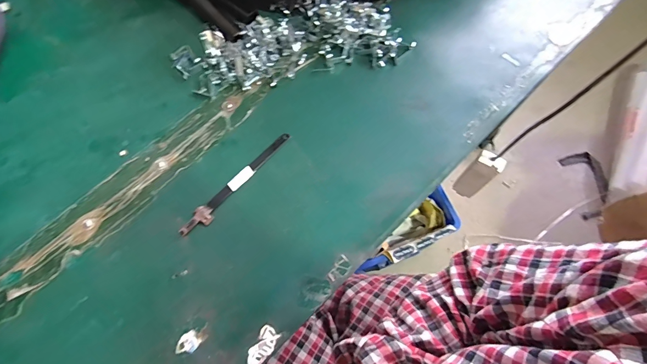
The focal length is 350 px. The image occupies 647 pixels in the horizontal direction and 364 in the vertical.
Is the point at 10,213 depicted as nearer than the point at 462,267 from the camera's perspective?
No

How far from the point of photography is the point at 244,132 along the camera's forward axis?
46.1 cm

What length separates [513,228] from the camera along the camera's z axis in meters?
1.117

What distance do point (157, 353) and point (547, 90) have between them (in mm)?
1513

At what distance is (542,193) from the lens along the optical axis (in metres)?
1.161

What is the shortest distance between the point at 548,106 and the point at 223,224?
55.32 inches

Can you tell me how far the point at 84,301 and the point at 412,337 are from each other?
1.193 ft

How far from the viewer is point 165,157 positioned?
45.2 centimetres

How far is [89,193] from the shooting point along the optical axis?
1.455 ft

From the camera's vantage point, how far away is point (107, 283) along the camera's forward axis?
0.401 m

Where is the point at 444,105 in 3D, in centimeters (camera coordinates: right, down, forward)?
(16.2, -10.2, 47.1)

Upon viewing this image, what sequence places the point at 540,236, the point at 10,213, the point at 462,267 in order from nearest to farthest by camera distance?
the point at 462,267, the point at 10,213, the point at 540,236

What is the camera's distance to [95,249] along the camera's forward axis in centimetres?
41.4

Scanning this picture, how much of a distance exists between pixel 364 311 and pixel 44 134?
50.0 centimetres

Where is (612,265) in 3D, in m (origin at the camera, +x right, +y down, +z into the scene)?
(0.183, 0.053, 0.222)

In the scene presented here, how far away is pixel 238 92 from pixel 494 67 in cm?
35.5

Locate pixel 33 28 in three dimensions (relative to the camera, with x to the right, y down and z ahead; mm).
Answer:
(-446, -236, 540)

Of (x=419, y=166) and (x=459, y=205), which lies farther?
(x=459, y=205)

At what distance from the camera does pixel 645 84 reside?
1199 millimetres

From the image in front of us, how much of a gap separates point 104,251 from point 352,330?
332mm

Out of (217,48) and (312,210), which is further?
(217,48)

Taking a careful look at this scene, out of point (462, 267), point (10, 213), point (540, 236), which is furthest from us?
point (540, 236)

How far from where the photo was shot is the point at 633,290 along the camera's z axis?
19.8 cm
